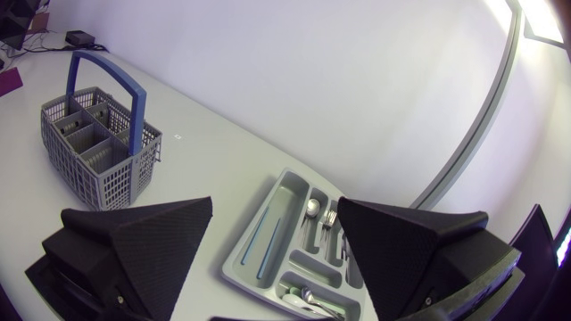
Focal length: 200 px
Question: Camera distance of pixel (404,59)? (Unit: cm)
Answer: Relative to the camera, pixel (404,59) sits at a depth of 59.1 cm.

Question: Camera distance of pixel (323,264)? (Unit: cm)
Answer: Relative to the camera, pixel (323,264) sits at a depth of 34.4 cm.

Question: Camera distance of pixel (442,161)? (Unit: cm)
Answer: Relative to the camera, pixel (442,161) sits at a depth of 71.3 cm.

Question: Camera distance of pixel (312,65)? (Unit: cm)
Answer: Relative to the camera, pixel (312,65) sits at a depth of 65.8 cm.

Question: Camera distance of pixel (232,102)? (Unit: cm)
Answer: Relative to the camera, pixel (232,102) sits at a depth of 74.5 cm.

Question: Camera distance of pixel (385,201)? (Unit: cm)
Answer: Relative to the camera, pixel (385,201) sits at a depth of 83.0 cm.

